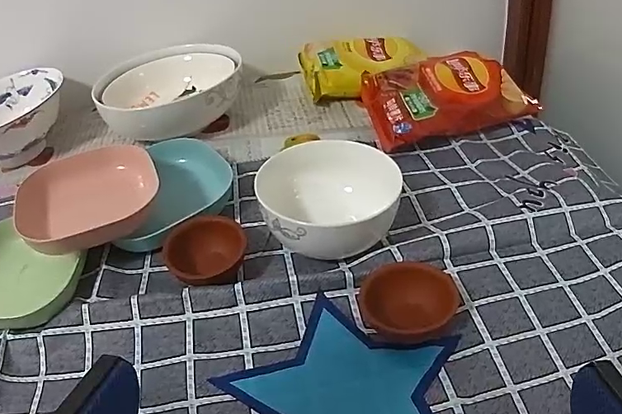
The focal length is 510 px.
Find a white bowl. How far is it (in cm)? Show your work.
Position in the image: (328, 195)
Edges: (265, 221), (402, 174)
Size in pixels = √((402 − 265)² + (221 − 174)²) = 145 px
Physical size ≈ 12.3 cm
Depth = focal length × physical size / size in pixels = 510 × 12.3 / 145 = 43.3 cm
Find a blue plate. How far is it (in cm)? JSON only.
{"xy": [191, 178], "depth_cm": 51.6}
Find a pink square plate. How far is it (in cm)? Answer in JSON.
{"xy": [87, 197], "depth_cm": 44.9}
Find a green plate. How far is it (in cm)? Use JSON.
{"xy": [16, 282], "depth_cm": 40.6}
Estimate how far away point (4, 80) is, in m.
0.597
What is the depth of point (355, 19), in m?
0.720
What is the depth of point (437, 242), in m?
0.419
